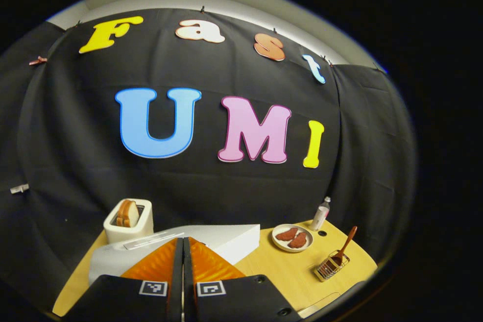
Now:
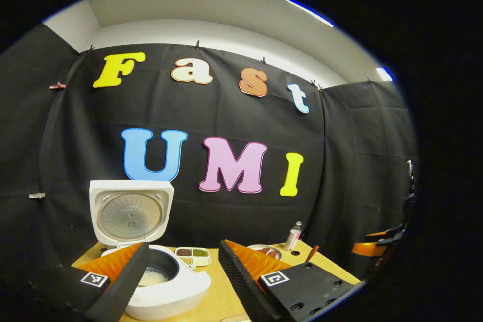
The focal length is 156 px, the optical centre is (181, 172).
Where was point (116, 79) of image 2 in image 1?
[108, 41]
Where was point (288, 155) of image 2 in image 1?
[310, 123]
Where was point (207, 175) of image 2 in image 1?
[228, 142]
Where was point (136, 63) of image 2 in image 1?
[132, 25]
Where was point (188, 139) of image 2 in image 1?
[202, 98]
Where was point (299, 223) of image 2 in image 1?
[327, 199]
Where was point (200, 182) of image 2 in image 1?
[219, 150]
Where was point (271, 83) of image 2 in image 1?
[286, 50]
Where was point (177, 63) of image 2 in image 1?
[181, 23]
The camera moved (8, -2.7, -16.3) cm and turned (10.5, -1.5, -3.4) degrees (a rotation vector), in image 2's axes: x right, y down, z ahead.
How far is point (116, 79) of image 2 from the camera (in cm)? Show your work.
Match in image 1: (108, 41)
Lens distortion: too large to triangulate
Estimated depth: about 70.0 cm
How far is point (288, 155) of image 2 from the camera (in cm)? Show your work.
Match in image 1: (310, 123)
Lens distortion: too large to triangulate
Estimated depth: about 78.0 cm
